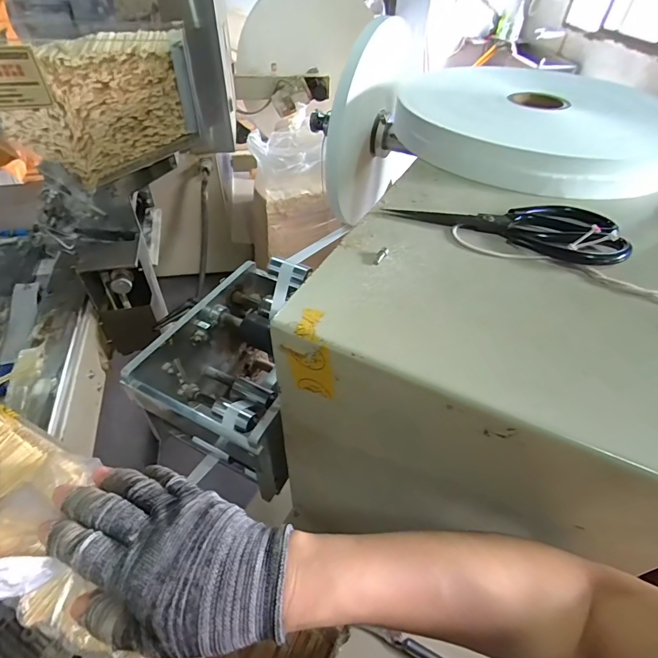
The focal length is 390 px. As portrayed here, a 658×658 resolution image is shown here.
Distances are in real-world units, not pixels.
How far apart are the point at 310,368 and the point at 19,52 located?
3.409 ft

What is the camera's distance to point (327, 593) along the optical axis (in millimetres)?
232

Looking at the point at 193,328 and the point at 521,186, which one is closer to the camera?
the point at 521,186

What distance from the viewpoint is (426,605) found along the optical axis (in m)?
0.243

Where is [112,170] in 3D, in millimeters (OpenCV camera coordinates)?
(-588, -429, 1062)

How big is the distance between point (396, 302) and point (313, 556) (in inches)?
8.24

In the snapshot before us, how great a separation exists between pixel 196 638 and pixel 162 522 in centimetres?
6.6

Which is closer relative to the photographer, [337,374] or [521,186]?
[337,374]

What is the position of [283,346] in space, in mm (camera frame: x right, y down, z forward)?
(-40, 15, 345)

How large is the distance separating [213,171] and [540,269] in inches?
70.09

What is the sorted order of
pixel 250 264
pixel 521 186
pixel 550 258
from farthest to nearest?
pixel 250 264 → pixel 521 186 → pixel 550 258

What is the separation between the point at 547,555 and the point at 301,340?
0.241m

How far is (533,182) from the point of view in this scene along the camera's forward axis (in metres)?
0.483

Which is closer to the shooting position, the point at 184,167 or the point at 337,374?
the point at 337,374

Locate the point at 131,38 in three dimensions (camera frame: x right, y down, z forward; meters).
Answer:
(-0.489, -0.720, 0.971)

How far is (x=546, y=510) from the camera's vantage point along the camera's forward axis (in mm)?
323

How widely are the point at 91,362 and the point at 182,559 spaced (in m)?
0.956

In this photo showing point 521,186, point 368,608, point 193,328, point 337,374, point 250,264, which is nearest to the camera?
point 368,608

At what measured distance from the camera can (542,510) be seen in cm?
32.4

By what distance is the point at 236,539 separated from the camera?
0.808 ft

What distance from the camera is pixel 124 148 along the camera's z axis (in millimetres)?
1035

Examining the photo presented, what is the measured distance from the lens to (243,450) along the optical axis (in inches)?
22.30

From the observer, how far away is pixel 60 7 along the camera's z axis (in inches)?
53.28
